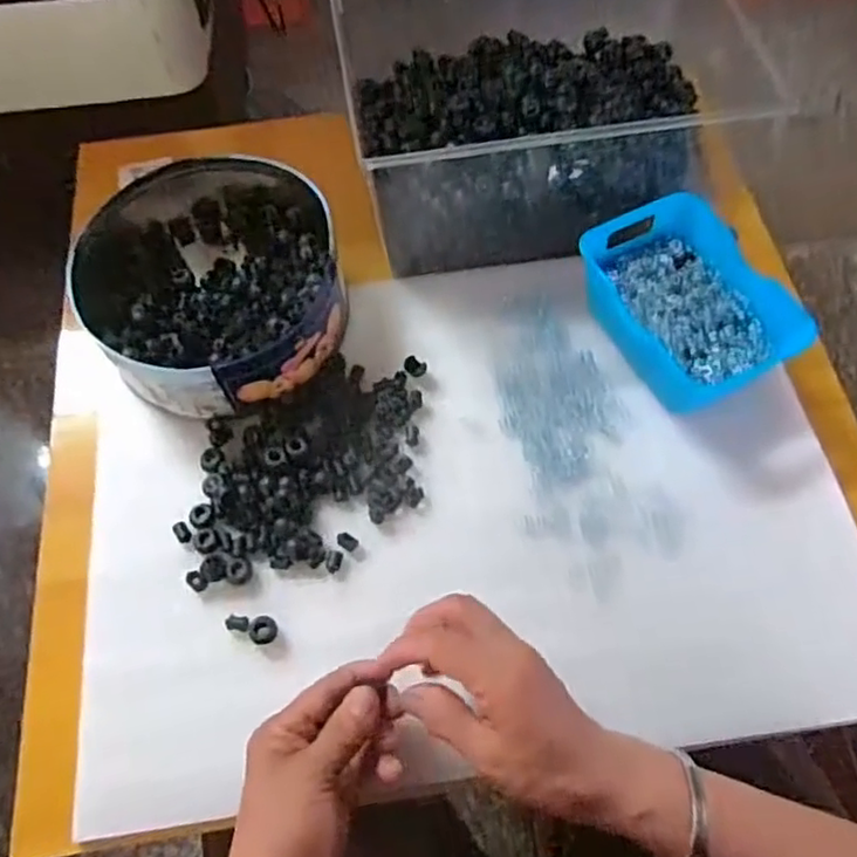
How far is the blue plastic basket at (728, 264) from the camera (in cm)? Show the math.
Edges: (626, 213), (751, 382)
True size ≈ 15.6 cm
Size in pixels = √((751 − 626)² + (382 − 213)²) = 210 px
Focal length ≈ 730 px
Distance from the camera = focal length × true size / size in pixels = 730 × 15.6 / 210 = 54.2 cm
